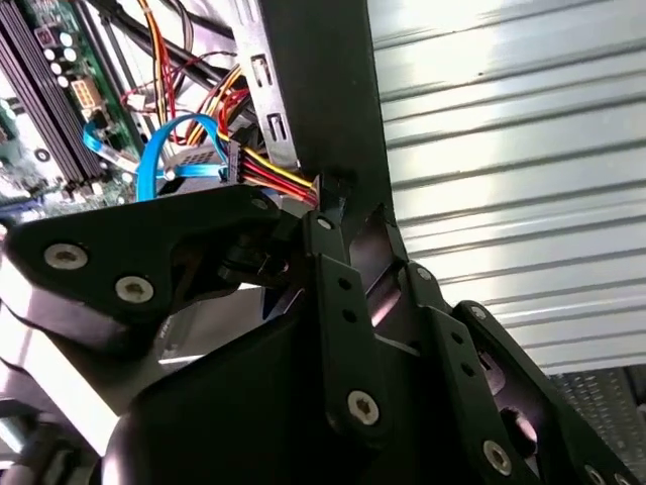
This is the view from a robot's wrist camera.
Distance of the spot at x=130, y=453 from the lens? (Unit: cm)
5.1 centimetres.

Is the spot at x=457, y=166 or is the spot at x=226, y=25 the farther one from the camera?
The spot at x=457, y=166.

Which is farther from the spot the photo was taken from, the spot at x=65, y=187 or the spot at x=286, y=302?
The spot at x=65, y=187.

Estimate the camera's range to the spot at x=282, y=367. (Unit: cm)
7.4 centimetres.

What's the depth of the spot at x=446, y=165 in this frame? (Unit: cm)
35.2 centimetres.

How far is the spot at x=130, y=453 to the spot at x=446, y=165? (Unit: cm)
34.3 centimetres.

